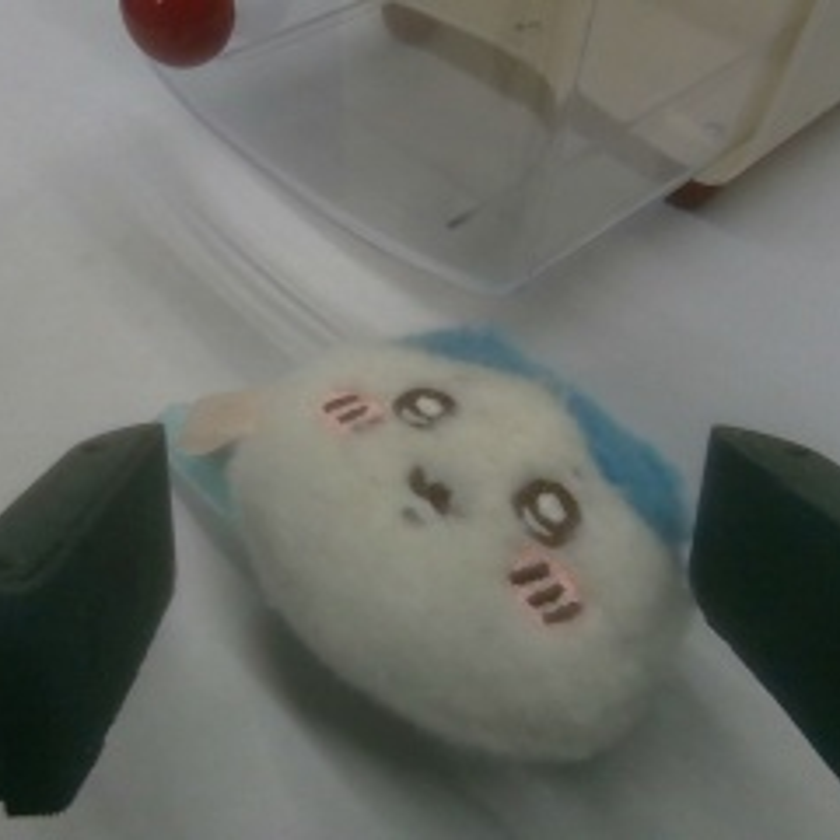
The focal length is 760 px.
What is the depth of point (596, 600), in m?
0.089
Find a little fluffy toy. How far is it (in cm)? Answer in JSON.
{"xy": [453, 512], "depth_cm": 9.3}
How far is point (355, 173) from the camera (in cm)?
18.5
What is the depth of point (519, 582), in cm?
8.9
